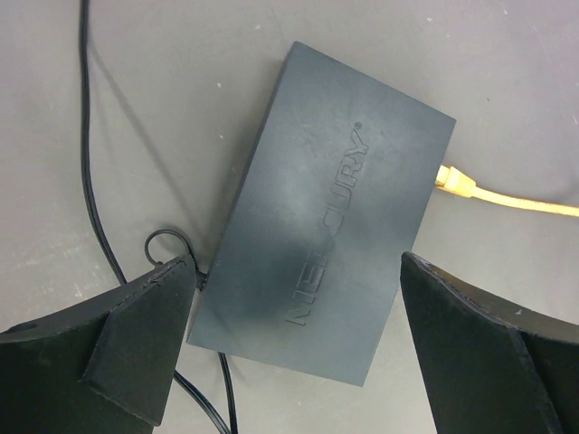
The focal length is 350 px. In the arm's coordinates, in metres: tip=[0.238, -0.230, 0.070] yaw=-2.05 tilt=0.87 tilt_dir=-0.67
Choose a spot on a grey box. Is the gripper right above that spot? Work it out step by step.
Grey box: pixel (336, 185)
Where the gripper would land: (283, 254)
Offset right in the image ≈ 0.028 m
Offset up in the image ≈ 0.036 m
Image right, in the arm's axes = (cos(yaw), sin(yaw)) = (cos(-2.05), sin(-2.05)) = (-0.461, -0.887)
Image up, in the arm's axes = (-sin(yaw), cos(yaw)) = (0.887, -0.461)
Move = offset right * image right + offset up * image up = 0.028 * (-0.461, -0.887) + 0.036 * (0.887, -0.461) = (0.019, -0.041) m
Target = tip + move = (0.238, -0.230) + (0.019, -0.041) = (0.257, -0.271) m
Distance to move = sqrt(0.019^2 + (-0.041)^2) = 0.045 m
Lined up (within 0.02 m)? 0.045 >= 0.02, so no
